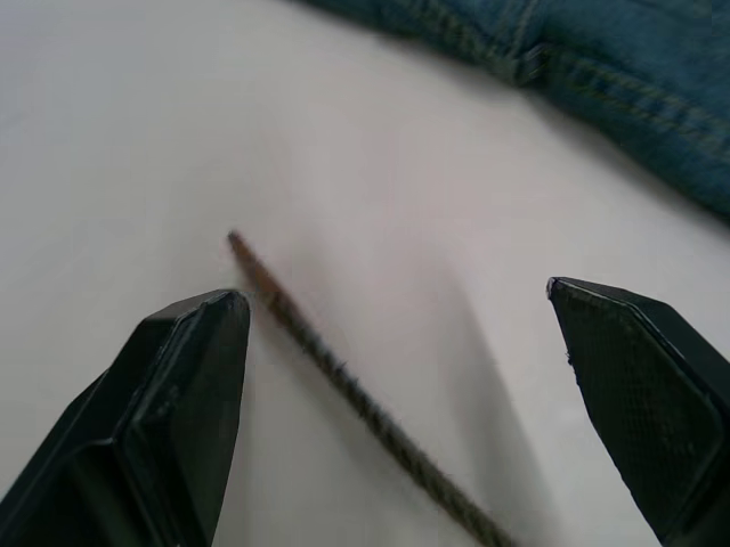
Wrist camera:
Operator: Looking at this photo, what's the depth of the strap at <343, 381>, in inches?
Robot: The strap at <343, 381> sits about 4.6 inches away.
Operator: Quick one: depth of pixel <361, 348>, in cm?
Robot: That's 12.3 centimetres.
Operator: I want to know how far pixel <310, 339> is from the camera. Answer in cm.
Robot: Pixel <310, 339> sits about 12.3 centimetres away.
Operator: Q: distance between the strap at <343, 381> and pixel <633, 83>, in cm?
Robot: Best guess: 17.3 centimetres.
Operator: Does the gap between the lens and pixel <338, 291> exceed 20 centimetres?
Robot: No
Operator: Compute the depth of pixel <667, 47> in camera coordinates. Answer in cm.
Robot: It's about 18.0 centimetres away.
